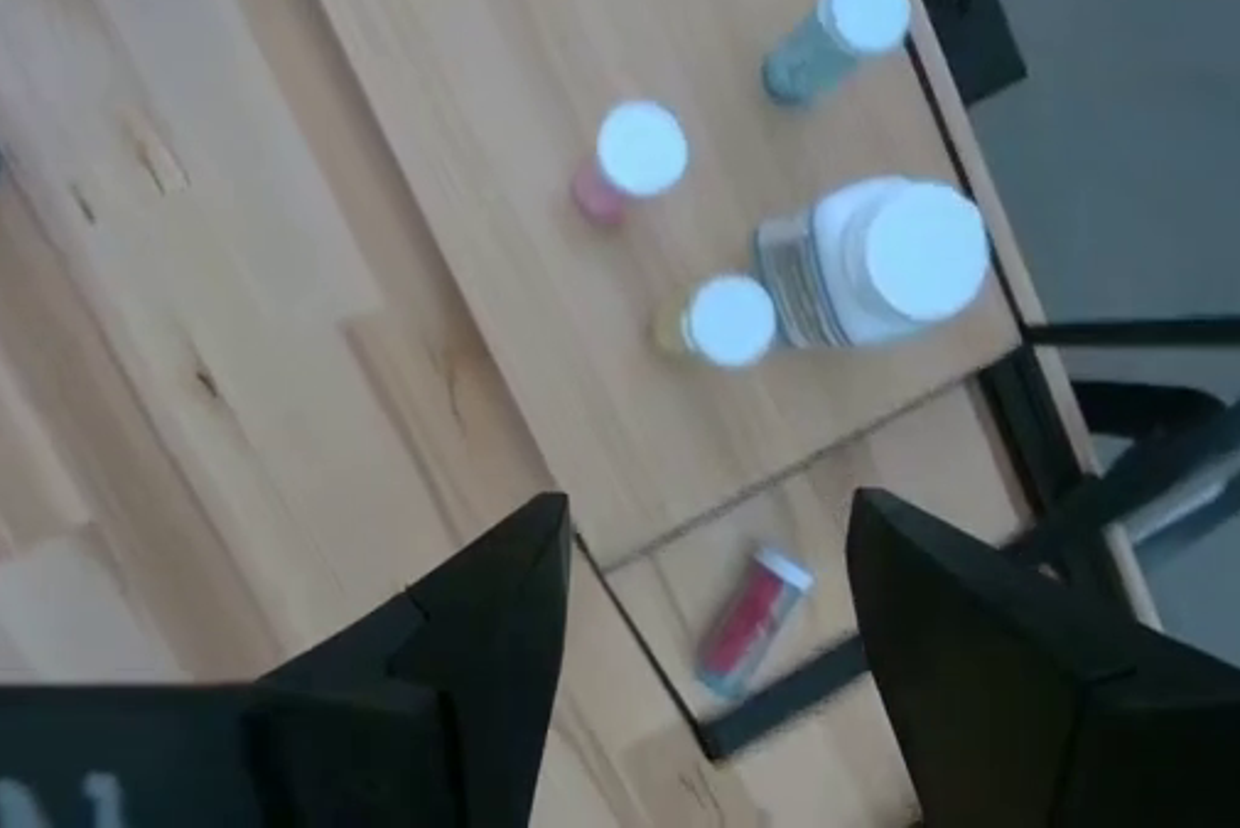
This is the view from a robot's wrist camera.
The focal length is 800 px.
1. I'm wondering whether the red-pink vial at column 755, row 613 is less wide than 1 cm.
no
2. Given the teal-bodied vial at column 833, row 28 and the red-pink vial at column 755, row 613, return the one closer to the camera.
the teal-bodied vial
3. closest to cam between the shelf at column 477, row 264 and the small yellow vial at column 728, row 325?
the small yellow vial
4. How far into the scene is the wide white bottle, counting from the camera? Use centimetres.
about 22.2 cm
